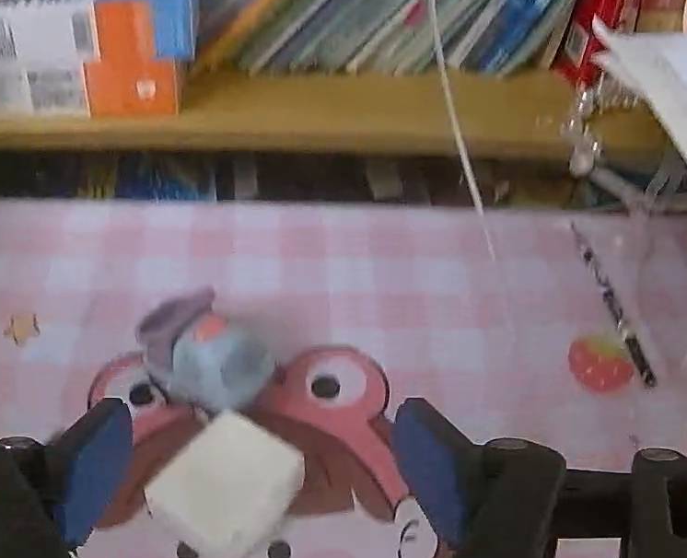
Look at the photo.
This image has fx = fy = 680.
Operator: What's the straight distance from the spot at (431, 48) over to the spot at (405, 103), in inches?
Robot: 2.0
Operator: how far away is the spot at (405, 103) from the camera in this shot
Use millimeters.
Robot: 444
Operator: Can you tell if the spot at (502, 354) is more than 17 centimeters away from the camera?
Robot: Yes
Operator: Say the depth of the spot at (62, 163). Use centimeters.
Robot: 49.5
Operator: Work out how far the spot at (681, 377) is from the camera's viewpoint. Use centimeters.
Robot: 34.9
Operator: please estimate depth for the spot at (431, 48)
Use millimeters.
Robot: 458
